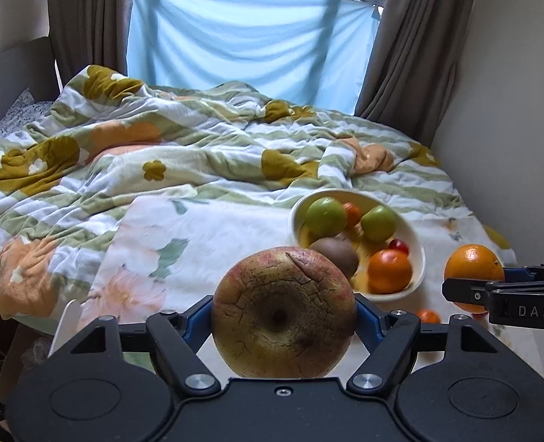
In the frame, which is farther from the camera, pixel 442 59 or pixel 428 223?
pixel 442 59

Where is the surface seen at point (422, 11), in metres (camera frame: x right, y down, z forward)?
(0.672, -0.980, 0.897)

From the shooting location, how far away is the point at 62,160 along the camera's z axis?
693mm

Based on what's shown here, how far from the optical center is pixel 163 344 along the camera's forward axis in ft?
0.248

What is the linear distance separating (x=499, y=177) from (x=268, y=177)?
0.883 m

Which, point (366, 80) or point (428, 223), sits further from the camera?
point (366, 80)

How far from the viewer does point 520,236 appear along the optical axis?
0.709 meters

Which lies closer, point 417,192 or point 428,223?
point 428,223

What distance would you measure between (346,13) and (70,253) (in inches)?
59.48

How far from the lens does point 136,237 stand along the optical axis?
33.5 cm

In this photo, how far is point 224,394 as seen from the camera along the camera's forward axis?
0.056 metres

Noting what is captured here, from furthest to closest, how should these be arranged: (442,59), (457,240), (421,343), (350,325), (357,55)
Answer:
1. (357,55)
2. (442,59)
3. (457,240)
4. (350,325)
5. (421,343)

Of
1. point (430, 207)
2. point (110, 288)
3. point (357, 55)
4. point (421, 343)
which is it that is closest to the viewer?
point (421, 343)

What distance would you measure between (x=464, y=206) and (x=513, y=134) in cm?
37.4

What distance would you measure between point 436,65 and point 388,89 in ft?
1.005

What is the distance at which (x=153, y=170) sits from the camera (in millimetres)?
684

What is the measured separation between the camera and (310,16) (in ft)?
3.743

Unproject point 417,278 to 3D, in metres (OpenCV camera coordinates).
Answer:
(0.180, 0.070, 0.315)

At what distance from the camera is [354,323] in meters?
0.112

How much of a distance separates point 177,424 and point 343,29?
1.582 m

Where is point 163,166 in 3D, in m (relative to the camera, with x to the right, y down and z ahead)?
(-0.284, -0.143, 0.697)

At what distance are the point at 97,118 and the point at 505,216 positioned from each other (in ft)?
4.916

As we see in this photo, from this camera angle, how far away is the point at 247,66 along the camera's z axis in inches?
52.09
